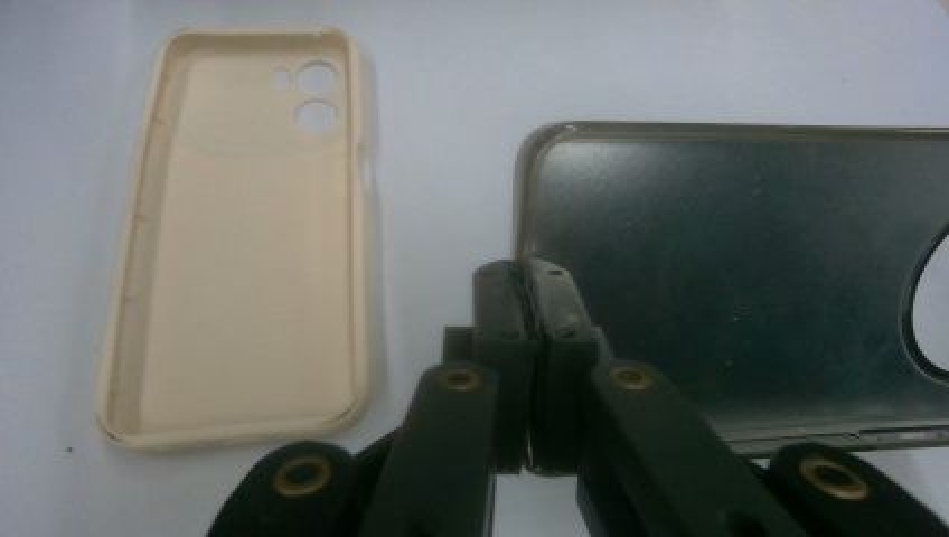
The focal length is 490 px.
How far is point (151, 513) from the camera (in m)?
0.15
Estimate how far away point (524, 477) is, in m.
0.16
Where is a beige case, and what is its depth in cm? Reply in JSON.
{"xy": [236, 343], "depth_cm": 16.7}
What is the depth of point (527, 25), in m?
0.23
